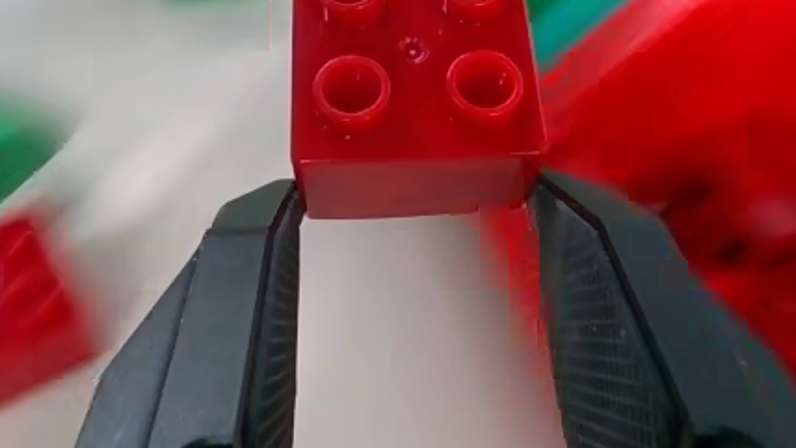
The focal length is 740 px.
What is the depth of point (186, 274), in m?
0.074
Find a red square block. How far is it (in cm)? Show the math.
Position in the image: (415, 80)
Edge pixels: (292, 89), (537, 79)
Size in the image = sqrt((537 - 292)**2 + (89 - 79)**2) = 245 px
Real size ~ 3.2 cm
Distance from the camera = focal length * real size / size in the image = 740 * 3.2 / 245 = 9.7 cm
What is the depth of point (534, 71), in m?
0.097
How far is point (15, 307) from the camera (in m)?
0.146
